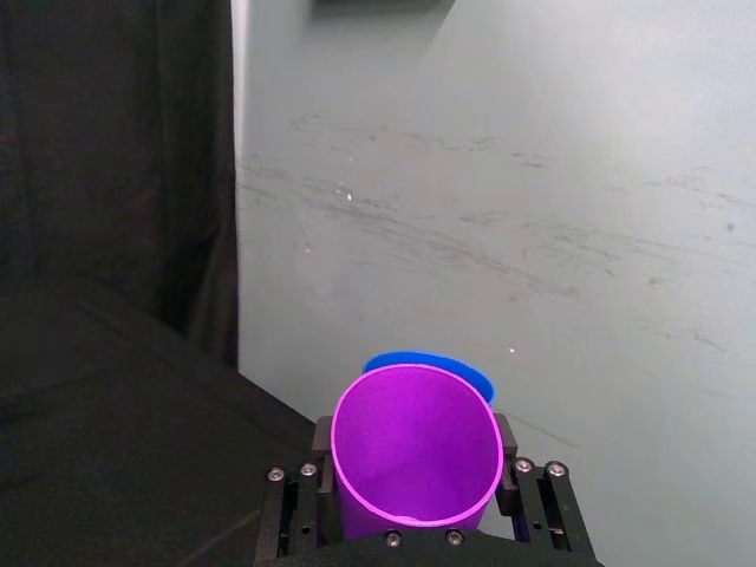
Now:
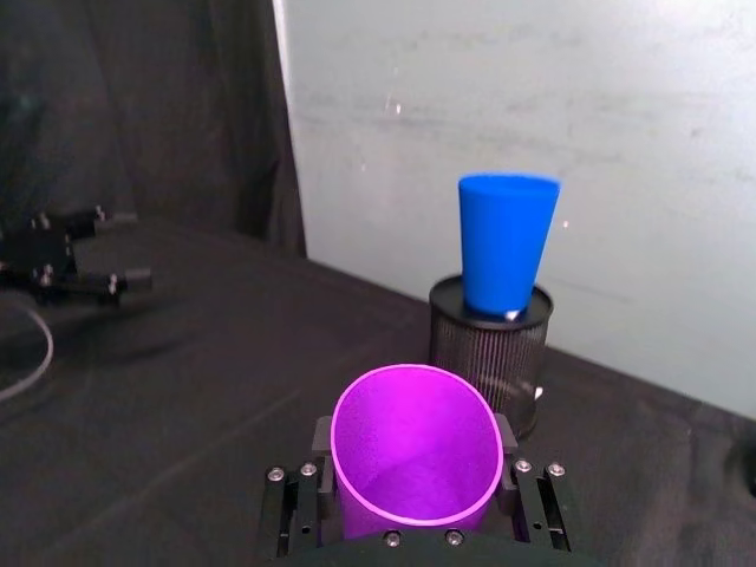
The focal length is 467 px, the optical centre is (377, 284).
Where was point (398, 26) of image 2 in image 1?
[358, 115]
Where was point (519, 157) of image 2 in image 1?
[469, 272]
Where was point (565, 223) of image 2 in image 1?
[512, 350]
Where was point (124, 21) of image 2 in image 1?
[53, 66]
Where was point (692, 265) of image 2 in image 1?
[644, 420]
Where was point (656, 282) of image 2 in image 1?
[604, 432]
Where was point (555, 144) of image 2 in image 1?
[508, 266]
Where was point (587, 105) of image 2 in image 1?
[544, 232]
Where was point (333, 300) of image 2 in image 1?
[231, 433]
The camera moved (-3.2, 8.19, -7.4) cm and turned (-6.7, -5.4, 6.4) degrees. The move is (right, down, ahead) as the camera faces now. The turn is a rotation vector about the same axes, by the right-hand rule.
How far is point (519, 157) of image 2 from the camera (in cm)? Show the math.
Match in image 1: (469, 272)
Lens distortion: small
Without the rotation = (469, 272) rotated by (6.7, 5.4, -6.4) degrees = (512, 203)
Disparity in y = 203 − 157 = 46 px
Pixels from centre = 203 − 284 = -81 px
Depth = (focal length × move down − pixels from centre × move ahead) / disparity = (467 × 8.19 − (-81) × (-7.4)) / 46 = (3824.73 − 599.4) / 46 = 3225.33 / 46 = 70.1 cm
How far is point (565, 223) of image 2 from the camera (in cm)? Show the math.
Match in image 1: (512, 350)
Lens distortion: small
Without the rotation = (512, 350) rotated by (6.7, 5.4, -6.4) degrees = (564, 278)
Disparity in y = 278 − 223 = 55 px
Pixels from centre = 278 − 284 = -6 px
Depth = (focal length × move down − pixels from centre × move ahead) / disparity = (467 × 8.19 − (-6) × (-7.4)) / 55 = (3824.73 − 44.4) / 55 = 3780.33 / 55 = 68.7 cm
